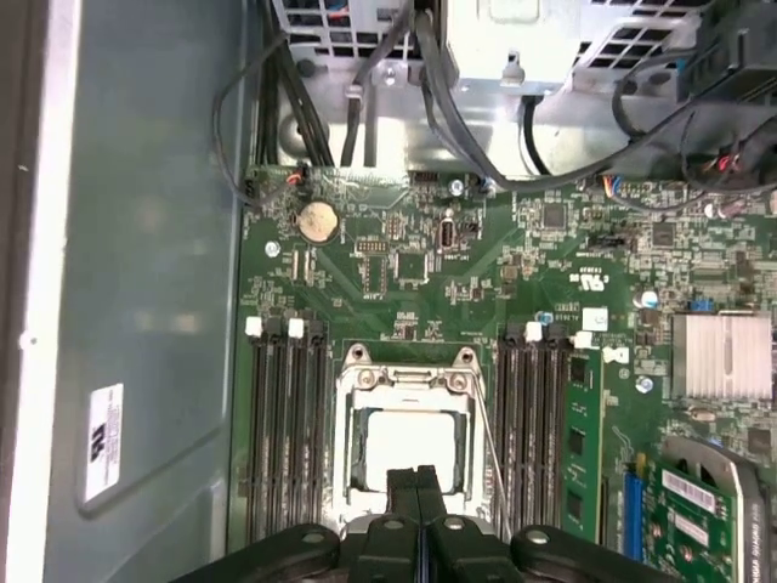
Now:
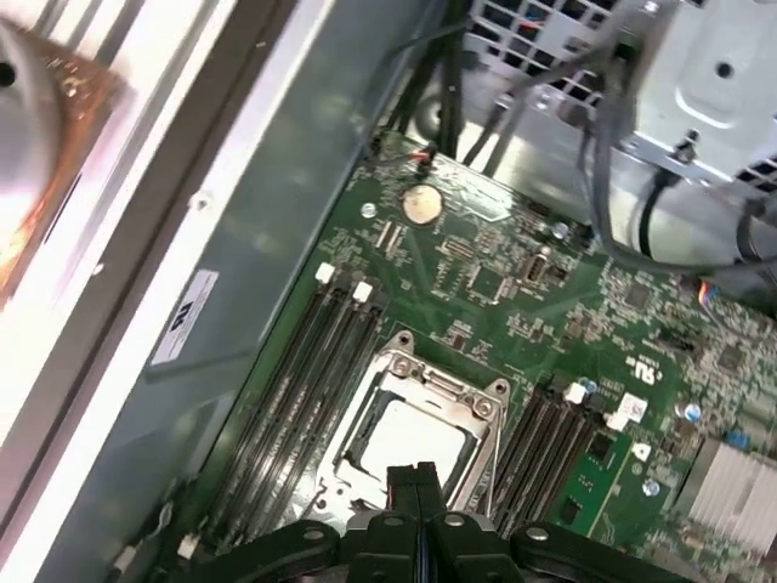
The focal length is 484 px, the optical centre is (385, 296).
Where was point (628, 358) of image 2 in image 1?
[571, 276]
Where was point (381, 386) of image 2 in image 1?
[356, 406]
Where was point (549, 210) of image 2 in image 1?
[437, 174]
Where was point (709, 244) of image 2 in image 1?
[601, 138]
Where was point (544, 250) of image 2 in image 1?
[448, 213]
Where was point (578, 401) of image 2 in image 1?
[539, 337]
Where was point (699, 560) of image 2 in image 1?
[717, 429]
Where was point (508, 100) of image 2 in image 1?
[356, 89]
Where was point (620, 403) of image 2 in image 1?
[582, 320]
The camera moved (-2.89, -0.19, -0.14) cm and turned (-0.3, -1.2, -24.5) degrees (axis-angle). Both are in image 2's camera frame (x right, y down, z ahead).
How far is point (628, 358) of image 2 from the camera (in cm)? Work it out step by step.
Match in image 1: (571, 276)
Lens distortion: small
Without the rotation = (571, 276) rotated by (0.3, 1.2, 24.5) degrees = (574, 355)
Shift in x = 574 - 628 = -54 px
Pixels from centre = 574 - 385 = 189 px
Depth = (focal length · move right - pixels from centre · move ahead) / shift = (484 · (-2.89) - 189 · (-0.14)) / (-54) = (-1398.76 - (-26.46)) / (-54) = -1372.3 / (-54) = 25.4 cm
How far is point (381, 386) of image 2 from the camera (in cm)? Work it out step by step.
Match in image 1: (356, 406)
Lens distortion: small
Without the rotation = (356, 406) rotated by (0.3, 1.2, 24.5) degrees = (324, 383)
Shift in x = 324 - 381 = -57 px
Pixels from centre = 324 - 385 = -61 px
Depth = (focal length · move right - pixels from centre · move ahead) / shift = (484 · (-2.89) - (-61) · (-0.14)) / (-57) = (-1398.76 - 8.54) / (-57) = -1407.3 / (-57) = 24.7 cm
